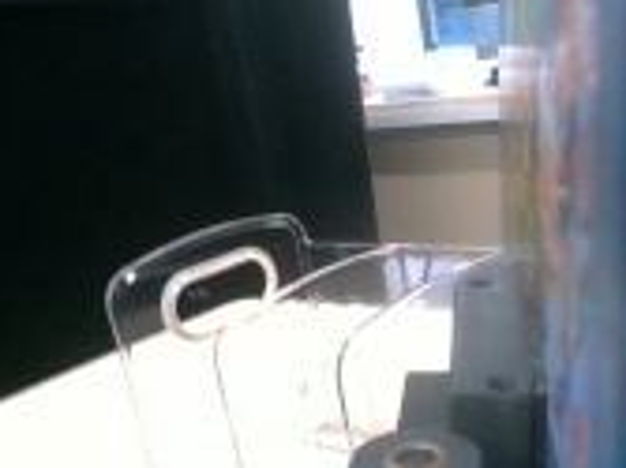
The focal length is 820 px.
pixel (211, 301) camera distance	0.48 m
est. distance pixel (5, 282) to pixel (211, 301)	1.15 m
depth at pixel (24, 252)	1.56 m
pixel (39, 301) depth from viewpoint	1.58 m
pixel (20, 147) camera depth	1.56 m
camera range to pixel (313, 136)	1.90 m
